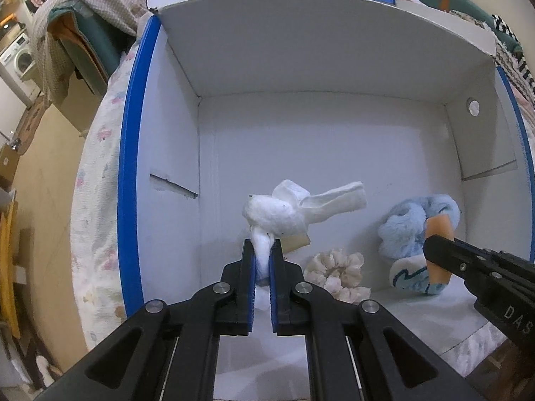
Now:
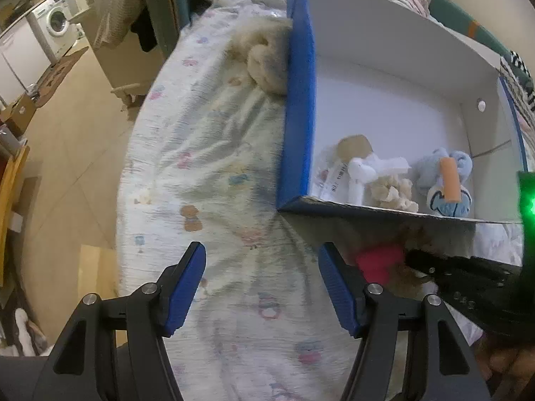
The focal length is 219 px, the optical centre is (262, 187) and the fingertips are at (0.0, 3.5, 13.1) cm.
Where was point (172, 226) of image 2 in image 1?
[112, 327]
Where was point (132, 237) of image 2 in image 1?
[88, 333]
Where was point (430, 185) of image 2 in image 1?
[395, 257]
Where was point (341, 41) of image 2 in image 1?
[249, 69]
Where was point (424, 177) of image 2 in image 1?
[387, 246]
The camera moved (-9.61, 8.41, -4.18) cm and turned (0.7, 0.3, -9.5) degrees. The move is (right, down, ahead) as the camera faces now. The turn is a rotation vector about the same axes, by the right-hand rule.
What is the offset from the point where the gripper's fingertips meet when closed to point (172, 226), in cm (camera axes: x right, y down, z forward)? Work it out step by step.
In image 1: (112, 327)
Lens distortion: too large to triangulate
Depth ≈ 19.7 cm
Right of the camera ≈ -8.7 cm
Down from the camera ≈ 3.8 cm
Offset = (right, down, depth) − fingertips = (-8.7, 3.8, 19.7) − (0.0, 3.5, 13.1) = (-8.7, 0.3, 6.6) cm
Would closing now pinch that exact spot? no
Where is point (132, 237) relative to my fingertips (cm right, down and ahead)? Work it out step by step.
In image 1: (88, 333)
Lens distortion: too large to triangulate
Depth ≈ 18.5 cm
Right of the camera ≈ -12.8 cm
Down from the camera ≈ 4.9 cm
Offset = (right, down, depth) − fingertips = (-12.8, 4.9, 18.5) − (0.0, 3.5, 13.1) = (-12.8, 1.4, 5.4) cm
Would closing now pinch that exact spot? no
